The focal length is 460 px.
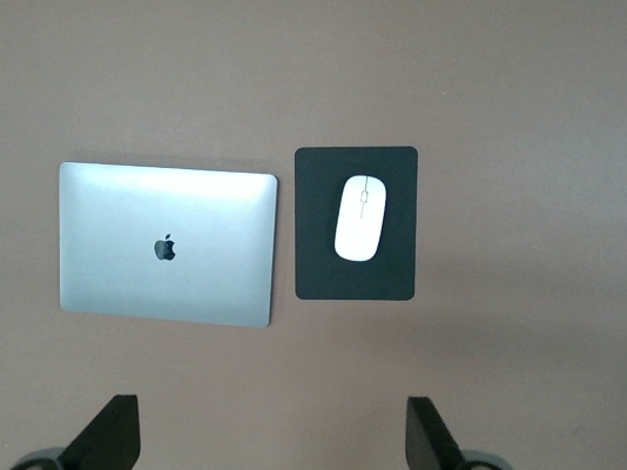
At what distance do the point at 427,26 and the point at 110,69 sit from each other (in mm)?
426

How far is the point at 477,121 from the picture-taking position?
1.987ft

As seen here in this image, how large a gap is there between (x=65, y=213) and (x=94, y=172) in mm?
73

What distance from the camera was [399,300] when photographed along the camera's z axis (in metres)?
0.630

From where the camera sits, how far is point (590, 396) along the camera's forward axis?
0.634 m

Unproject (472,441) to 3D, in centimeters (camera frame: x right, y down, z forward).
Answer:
(22.7, 29.5, 64.5)

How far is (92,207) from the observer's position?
0.624 meters

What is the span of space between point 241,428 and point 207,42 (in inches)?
21.33

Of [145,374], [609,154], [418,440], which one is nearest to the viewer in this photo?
[418,440]

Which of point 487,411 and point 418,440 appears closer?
point 418,440

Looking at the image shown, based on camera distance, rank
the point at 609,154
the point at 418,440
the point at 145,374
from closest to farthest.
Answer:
the point at 418,440
the point at 609,154
the point at 145,374

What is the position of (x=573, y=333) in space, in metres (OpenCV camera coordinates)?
(0.357, 0.135, 0.626)

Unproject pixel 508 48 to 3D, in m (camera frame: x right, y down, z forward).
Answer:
(0.251, -0.239, 0.596)

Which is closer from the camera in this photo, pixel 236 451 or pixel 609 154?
pixel 609 154

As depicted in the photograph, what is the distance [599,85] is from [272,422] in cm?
63.4

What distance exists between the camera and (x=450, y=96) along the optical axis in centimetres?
60.4

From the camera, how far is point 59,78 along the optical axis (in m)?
0.617

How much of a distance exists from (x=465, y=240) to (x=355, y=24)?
32.0 cm

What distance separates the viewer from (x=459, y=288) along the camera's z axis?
24.64 inches

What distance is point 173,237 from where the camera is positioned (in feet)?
2.044

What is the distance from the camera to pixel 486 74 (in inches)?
23.62

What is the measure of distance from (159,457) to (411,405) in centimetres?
64.6
